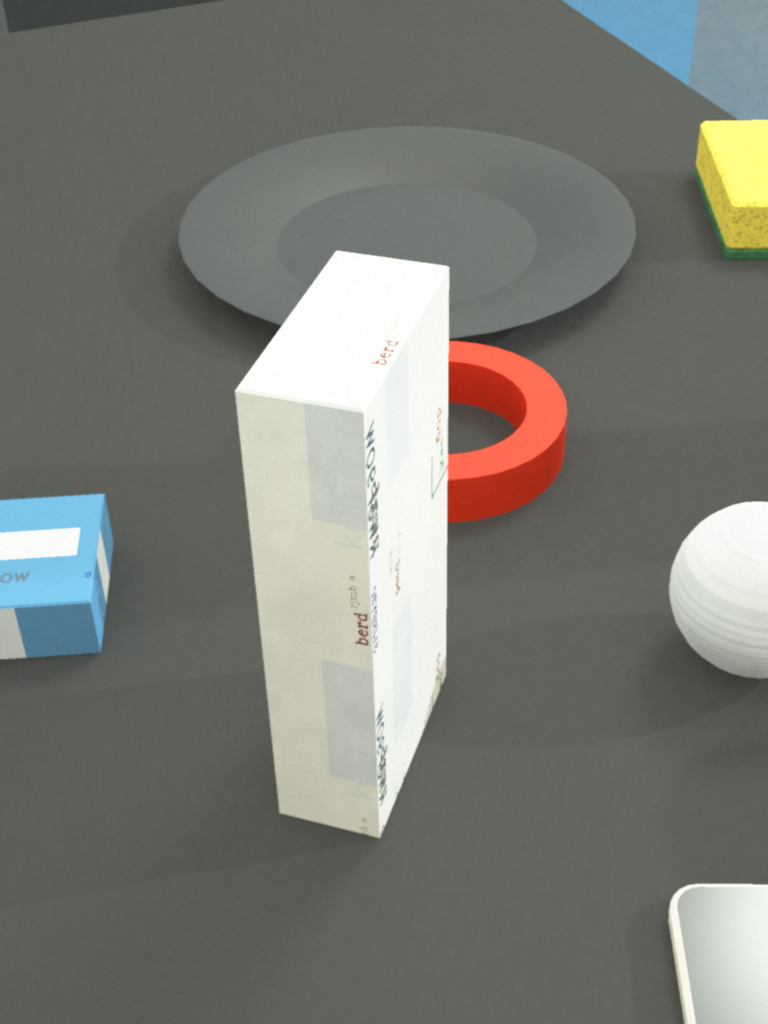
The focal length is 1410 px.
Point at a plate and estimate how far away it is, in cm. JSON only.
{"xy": [414, 206], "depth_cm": 85.3}
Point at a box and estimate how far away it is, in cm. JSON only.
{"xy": [351, 531], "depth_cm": 40.3}
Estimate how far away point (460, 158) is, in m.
0.89
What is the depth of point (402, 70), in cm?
103.2
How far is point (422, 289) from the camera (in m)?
0.42
